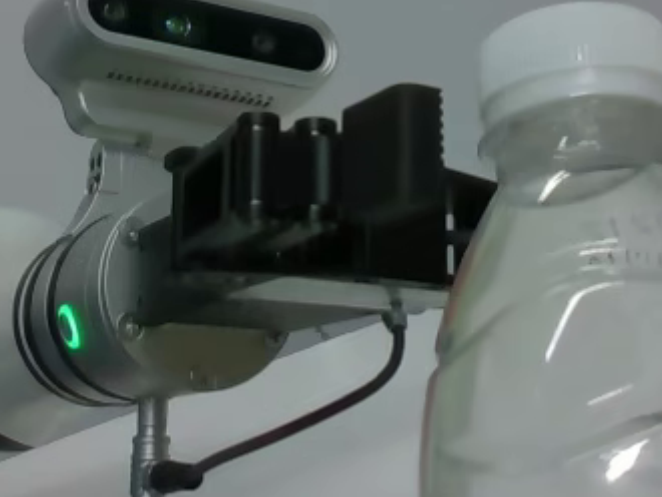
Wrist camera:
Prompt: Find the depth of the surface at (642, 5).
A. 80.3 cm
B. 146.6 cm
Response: A

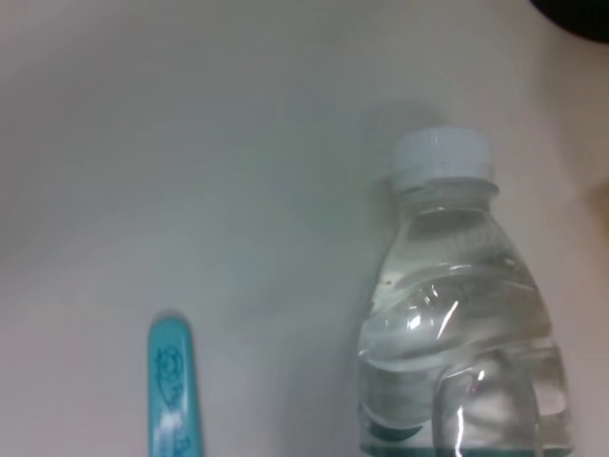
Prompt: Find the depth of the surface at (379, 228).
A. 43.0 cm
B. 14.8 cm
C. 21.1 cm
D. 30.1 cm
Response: C

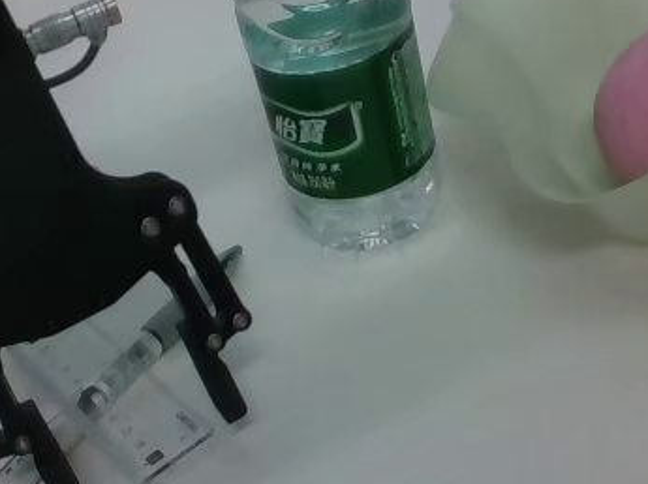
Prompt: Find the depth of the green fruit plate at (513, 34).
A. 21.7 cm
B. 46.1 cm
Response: B

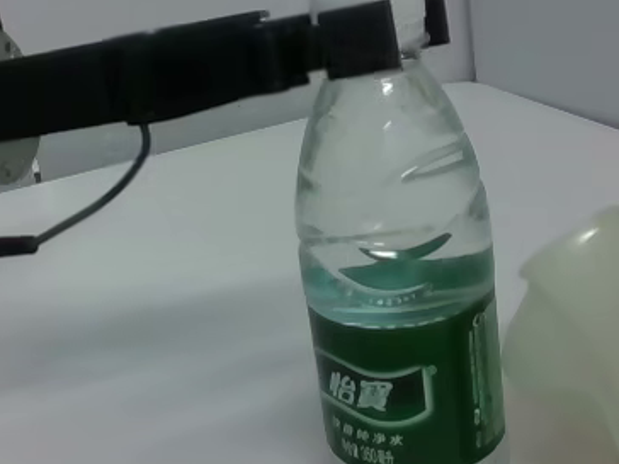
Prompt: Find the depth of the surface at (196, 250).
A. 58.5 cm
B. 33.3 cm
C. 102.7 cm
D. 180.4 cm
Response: A

